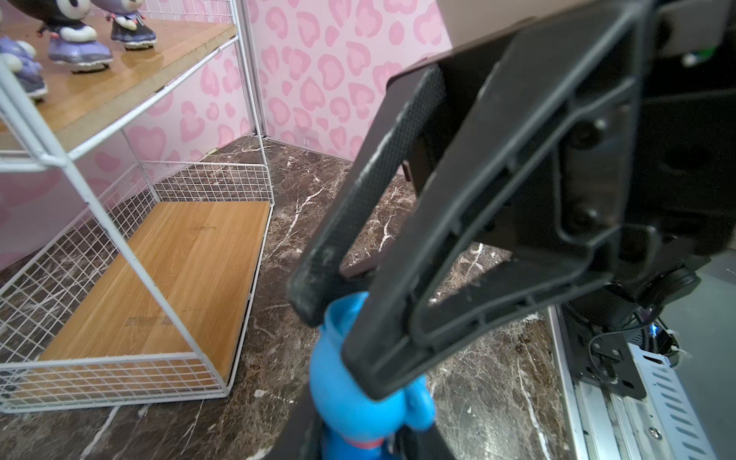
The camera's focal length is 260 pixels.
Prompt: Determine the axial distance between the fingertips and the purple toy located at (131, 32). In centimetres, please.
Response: I'd say 17.0 cm.

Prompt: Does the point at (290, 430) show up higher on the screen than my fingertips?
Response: No.

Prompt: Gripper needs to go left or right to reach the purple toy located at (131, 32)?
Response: I'm going with left.

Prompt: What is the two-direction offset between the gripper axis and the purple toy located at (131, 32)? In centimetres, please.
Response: You'd move 16.9 cm to the left and 12.3 cm up.

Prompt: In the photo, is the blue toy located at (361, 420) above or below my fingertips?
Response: The blue toy located at (361, 420) appears below the fingertips in the photo.

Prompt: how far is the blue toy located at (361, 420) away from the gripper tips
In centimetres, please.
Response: 4.2 cm, roughly.

